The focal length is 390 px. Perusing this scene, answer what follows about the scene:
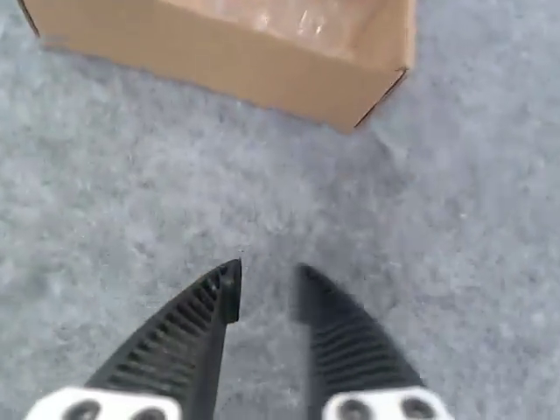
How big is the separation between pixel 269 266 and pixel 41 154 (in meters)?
0.104

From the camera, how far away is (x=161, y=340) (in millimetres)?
93

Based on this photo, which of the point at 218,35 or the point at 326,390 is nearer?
the point at 326,390

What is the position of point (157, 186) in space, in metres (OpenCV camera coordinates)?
(-0.056, -0.010, 0.169)

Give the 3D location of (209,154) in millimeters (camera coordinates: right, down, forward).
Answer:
(-36, -25, 179)

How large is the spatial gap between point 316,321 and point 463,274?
0.380 ft

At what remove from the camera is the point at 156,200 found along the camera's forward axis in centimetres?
16.7

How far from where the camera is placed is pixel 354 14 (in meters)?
0.203

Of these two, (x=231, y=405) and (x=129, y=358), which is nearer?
(x=129, y=358)

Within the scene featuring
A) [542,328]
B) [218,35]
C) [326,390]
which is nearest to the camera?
[326,390]

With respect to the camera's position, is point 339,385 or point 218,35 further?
point 218,35

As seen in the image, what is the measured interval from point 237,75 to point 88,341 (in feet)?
0.399

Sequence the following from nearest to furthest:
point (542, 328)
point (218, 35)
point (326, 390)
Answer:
point (326, 390) < point (218, 35) < point (542, 328)

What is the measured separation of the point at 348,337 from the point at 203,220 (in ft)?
0.302

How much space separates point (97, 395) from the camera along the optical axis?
0.073m

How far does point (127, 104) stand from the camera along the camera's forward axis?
0.175 meters

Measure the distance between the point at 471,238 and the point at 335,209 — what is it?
7.2cm

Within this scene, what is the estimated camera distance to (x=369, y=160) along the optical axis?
19.8 cm

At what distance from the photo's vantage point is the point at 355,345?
0.095 m

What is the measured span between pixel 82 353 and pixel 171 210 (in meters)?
0.063

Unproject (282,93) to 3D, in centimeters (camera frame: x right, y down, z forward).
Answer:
(-0.3, -5.3, 17.7)

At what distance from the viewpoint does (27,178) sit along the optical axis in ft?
0.515

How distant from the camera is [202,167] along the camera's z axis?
17.6 centimetres
